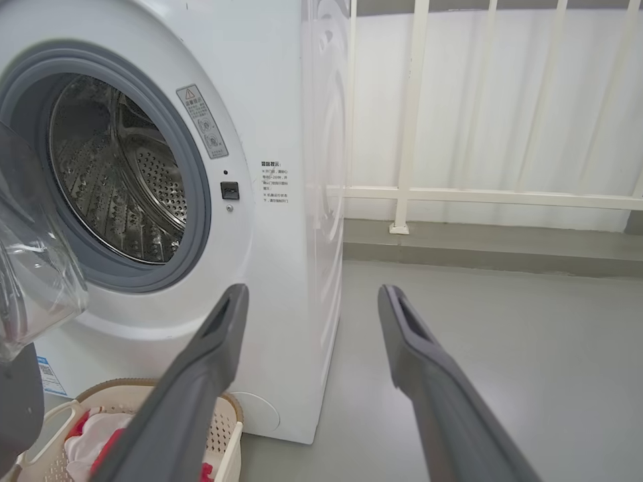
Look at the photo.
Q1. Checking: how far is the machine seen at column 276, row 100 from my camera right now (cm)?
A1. 33.9 cm

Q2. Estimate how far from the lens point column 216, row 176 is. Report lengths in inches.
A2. 15.7 in

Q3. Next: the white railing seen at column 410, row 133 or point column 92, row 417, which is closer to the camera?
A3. point column 92, row 417

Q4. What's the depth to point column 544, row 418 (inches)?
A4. 24.7 in

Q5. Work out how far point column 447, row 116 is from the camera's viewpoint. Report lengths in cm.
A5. 127.0 cm

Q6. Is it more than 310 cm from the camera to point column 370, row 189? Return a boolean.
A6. false

